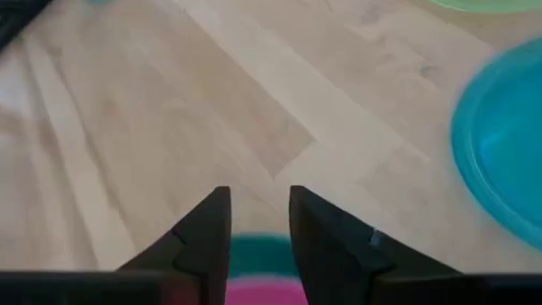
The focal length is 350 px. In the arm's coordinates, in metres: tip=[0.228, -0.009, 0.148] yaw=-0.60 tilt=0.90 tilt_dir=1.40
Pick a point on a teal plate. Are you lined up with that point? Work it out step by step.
Teal plate: at (510, 126)
Where the gripper would land, going straight down: (349, 254)
Offset right in the image ~ 0.108 m
Offset up in the image ~ 0.070 m
Image right, in the arm's axes = (cos(yaw), sin(yaw)) = (cos(-0.60), sin(-0.60)) = (0.825, -0.565)
Image up, in the arm's axes = (-sin(yaw), cos(yaw)) = (0.565, 0.825)
Move = offset right * image right + offset up * image up = 0.108 * (0.825, -0.565) + 0.070 * (0.565, 0.825) = (0.129, -0.003) m
Target = tip + move = (0.228, -0.009) + (0.129, -0.003) = (0.357, -0.012) m
Distance to move = sqrt(0.129**2 + (-0.003)**2) = 0.129 m
Lined up (within 0.02 m)? 0.129 >= 0.02, so no
